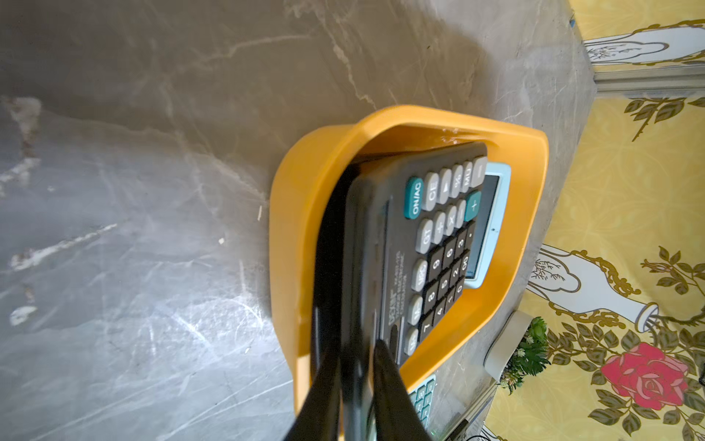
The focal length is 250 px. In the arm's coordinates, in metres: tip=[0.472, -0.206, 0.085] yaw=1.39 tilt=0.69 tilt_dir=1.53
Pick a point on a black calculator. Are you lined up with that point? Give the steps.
Black calculator: pixel (438, 237)
Going straight down, the gripper lands at: (275, 264)
Gap right in the image ≈ 0.065 m
Gap up in the image ≈ 0.021 m
Image right, in the arm's axes = (cos(yaw), sin(yaw)) = (cos(1.39), sin(1.39)) = (0.180, 0.984)
Image up, in the arm's axes = (-sin(yaw), cos(yaw)) = (-0.984, 0.180)
Move = gap right × image right + gap up × image up = 0.065 × (0.180, 0.984) + 0.021 × (-0.984, 0.180) = (-0.009, 0.068) m
New position = tip + move = (0.472, -0.206) + (-0.009, 0.068) = (0.463, -0.138) m
Length of the move = √((-0.009)² + 0.068²) = 0.069 m
Lined up (within 0.02 m)? 0.069 ≥ 0.02, so no
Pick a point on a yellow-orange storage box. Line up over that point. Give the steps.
Yellow-orange storage box: pixel (305, 230)
Going straight down, the gripper lands at: (275, 264)
Gap right in the image ≈ -0.011 m, ignoring height (the point only appears right of the landing spot because of the viewpoint)
Gap up in the image ≈ 0.048 m
Image right, in the arm's axes = (cos(yaw), sin(yaw)) = (cos(1.39), sin(1.39)) = (0.180, 0.984)
Image up, in the arm's axes = (-sin(yaw), cos(yaw)) = (-0.984, 0.180)
Move = gap right × image right + gap up × image up = -0.011 × (0.180, 0.984) + 0.048 × (-0.984, 0.180) = (-0.049, -0.002) m
New position = tip + move = (0.472, -0.206) + (-0.049, -0.002) = (0.423, -0.208) m
Length of the move = √((-0.049)² + (-0.002)²) = 0.049 m
Lined up before the move (within 0.02 m)? 0.049 ≥ 0.02, so no
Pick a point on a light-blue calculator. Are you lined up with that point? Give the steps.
Light-blue calculator: pixel (492, 230)
Going straight down, the gripper lands at: (275, 264)
Gap right in the image ≈ 0.186 m
Gap up in the image ≈ -0.018 m, ignoring height (the point only appears above the landing spot because of the viewpoint)
Image right, in the arm's axes = (cos(yaw), sin(yaw)) = (cos(1.39), sin(1.39)) = (0.180, 0.984)
Image up, in the arm's axes = (-sin(yaw), cos(yaw)) = (-0.984, 0.180)
Move = gap right × image right + gap up × image up = 0.186 × (0.180, 0.984) + (-0.018) × (-0.984, 0.180) = (0.051, 0.180) m
New position = tip + move = (0.472, -0.206) + (0.051, 0.180) = (0.523, -0.026) m
Length of the move = √(0.051² + 0.180²) = 0.187 m
Lined up (within 0.02 m)? 0.187 ≥ 0.02, so no
